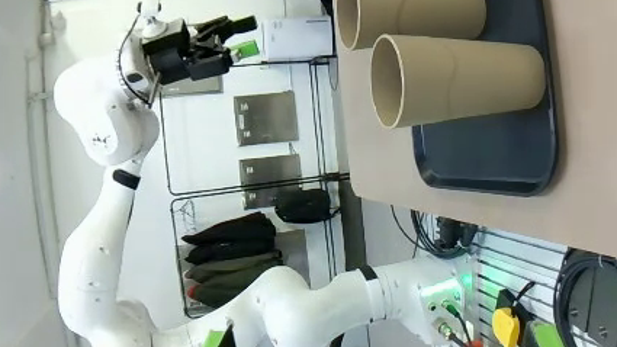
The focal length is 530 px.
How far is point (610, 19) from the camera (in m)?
0.393
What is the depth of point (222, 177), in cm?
410.3
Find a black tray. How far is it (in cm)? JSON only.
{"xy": [498, 153], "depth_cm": 59.3}
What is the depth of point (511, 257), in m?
0.849
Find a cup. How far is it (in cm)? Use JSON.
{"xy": [427, 80], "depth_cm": 43.6}
